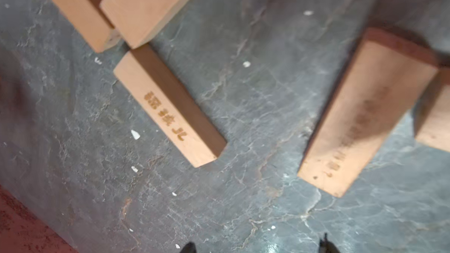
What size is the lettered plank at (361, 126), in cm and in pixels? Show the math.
Real size ≈ 7.7 cm
Edge pixels: (328, 192), (406, 40)
Size in pixels = sqrt((406 - 328)^2 + (192 - 40)^2) = 171 px
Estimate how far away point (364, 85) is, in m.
0.096
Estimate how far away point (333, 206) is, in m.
0.160
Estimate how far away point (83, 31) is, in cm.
14.2
